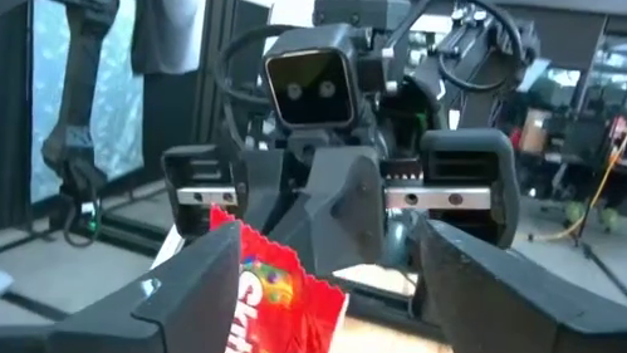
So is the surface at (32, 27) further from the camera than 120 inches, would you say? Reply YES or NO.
NO
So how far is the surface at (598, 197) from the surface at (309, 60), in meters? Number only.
4.186
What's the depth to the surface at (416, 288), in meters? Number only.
0.582
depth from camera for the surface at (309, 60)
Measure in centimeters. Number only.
20.0
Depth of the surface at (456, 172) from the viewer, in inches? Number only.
7.3
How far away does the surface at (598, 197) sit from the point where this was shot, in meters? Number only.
3.570
